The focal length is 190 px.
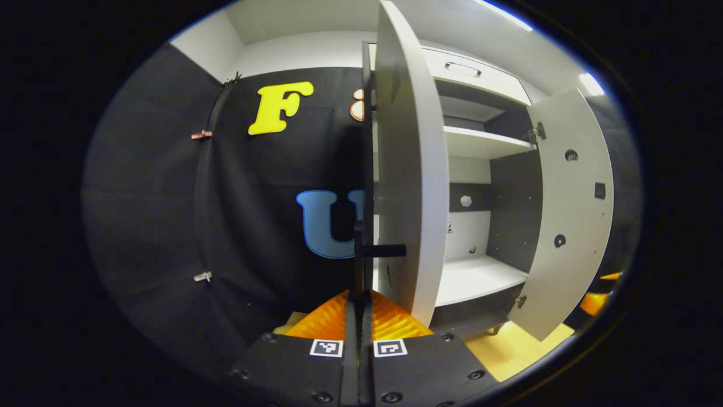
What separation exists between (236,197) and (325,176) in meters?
0.30

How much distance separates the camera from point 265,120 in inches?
18.85

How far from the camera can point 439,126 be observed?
0.10 m

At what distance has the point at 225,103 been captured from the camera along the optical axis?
1.577 feet

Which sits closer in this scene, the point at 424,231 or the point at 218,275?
the point at 424,231

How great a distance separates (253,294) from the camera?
0.49 metres

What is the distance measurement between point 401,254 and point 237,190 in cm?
55.3

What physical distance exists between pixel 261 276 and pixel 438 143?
2.007 ft

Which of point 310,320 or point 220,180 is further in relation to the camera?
point 220,180

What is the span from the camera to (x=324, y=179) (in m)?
0.48

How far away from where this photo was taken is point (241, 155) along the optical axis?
483mm

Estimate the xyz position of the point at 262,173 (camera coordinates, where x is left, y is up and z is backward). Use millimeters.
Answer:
(287, 98, -484)

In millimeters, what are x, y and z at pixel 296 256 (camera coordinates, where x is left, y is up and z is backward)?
(185, -170, -488)

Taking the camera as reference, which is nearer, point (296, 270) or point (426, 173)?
point (426, 173)

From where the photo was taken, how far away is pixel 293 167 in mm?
483

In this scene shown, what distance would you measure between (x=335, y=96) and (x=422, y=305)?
592mm

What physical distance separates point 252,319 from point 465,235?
33.49 inches

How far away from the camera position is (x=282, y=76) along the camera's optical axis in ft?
1.56

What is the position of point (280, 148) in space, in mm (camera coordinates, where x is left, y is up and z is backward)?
(232, 181, -482)

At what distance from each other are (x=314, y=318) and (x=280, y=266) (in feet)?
1.56

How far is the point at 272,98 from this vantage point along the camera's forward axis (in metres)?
0.48
